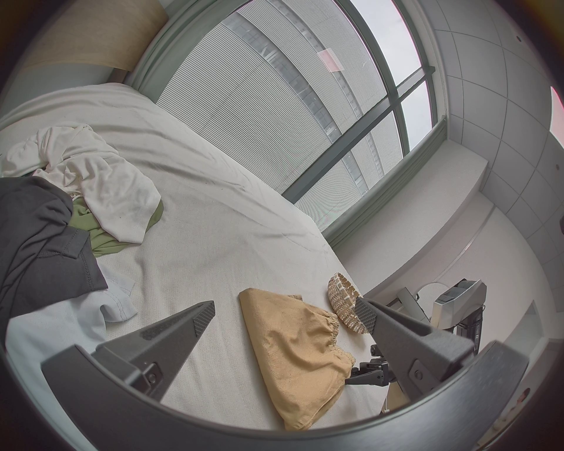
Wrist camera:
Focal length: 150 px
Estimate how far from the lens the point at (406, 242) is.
154.4 centimeters or so.
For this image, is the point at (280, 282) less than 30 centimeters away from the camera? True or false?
False.
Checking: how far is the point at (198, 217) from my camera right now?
It's 33.6 centimeters away.
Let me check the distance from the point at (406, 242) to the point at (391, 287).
About 74.5 centimeters.
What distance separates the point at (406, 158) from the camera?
Estimated at 147.7 centimeters.
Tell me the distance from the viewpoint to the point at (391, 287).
Approximately 182.5 centimeters.
